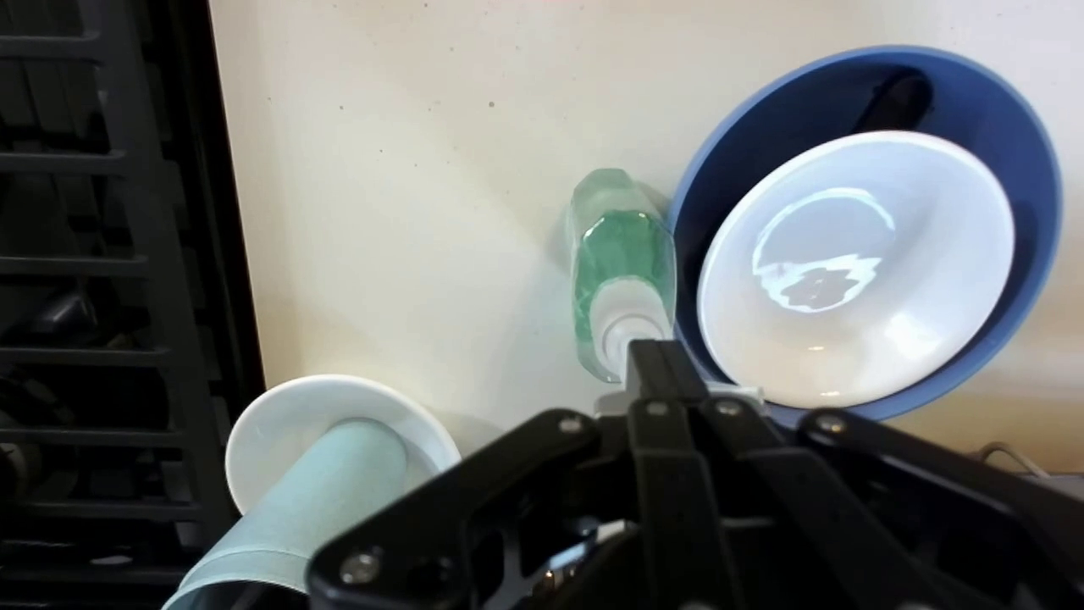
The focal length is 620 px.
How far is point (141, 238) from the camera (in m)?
0.314
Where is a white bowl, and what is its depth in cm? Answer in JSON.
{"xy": [860, 259], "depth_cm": 30.6}
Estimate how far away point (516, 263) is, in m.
0.348
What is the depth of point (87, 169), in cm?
29.7
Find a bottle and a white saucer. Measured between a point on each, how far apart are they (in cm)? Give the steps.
Bottle: pixel (619, 235), depth ≈ 23.8 cm
White saucer: pixel (295, 412), depth ≈ 35.8 cm
Offset in the image plane ≈ 19.3 cm
Depth offset = 35.8 - 23.8 = 12.0 cm
Straight-line distance = sqrt(offset in the image plane^2 + depth offset^2) = sqrt(19.3^2 + 12.0^2) = 22.7 cm
